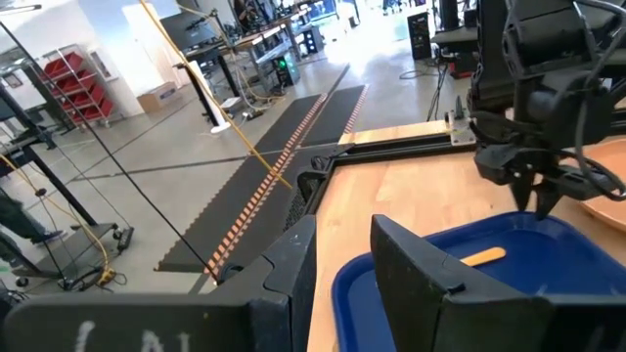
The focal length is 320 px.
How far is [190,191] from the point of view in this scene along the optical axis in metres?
2.887

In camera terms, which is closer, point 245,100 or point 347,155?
point 347,155

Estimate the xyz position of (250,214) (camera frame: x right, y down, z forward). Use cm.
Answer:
(-46.1, 25.1, 225.9)

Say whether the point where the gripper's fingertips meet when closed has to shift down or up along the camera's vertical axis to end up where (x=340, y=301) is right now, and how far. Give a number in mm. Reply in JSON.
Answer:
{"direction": "down", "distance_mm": 160}

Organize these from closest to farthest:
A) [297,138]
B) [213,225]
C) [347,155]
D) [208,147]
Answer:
[347,155], [213,225], [297,138], [208,147]

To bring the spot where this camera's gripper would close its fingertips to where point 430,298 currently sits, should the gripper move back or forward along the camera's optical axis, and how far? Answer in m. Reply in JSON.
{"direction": "back", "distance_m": 0.047}

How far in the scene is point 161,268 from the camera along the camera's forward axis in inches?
81.23

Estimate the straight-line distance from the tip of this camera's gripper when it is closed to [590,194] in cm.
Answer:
39.6

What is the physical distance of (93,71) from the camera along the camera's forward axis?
5322 mm

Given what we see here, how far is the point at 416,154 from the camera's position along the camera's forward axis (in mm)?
740

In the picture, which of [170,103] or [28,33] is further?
[170,103]

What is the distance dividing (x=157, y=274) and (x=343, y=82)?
3245 millimetres

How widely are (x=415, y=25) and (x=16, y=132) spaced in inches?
160.30

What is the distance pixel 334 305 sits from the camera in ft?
1.496

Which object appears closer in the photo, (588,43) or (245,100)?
(588,43)

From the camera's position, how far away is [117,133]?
5321mm

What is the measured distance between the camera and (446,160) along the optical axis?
27.42 inches

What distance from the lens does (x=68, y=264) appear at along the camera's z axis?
224.6 cm

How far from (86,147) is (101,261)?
3392 mm

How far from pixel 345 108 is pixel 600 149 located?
9.881ft

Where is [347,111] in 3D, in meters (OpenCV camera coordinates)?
(0.340, -0.715, 3.366)

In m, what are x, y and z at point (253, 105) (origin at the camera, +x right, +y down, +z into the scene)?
(-0.883, -1.060, 4.521)

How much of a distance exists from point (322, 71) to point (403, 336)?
5242mm

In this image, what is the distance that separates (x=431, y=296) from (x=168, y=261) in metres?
2.330

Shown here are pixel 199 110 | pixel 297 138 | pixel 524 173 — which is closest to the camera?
pixel 524 173

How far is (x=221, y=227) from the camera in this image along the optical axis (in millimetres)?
2239

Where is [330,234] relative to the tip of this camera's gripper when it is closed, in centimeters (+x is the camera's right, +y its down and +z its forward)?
(1.8, 8.7, 50.2)
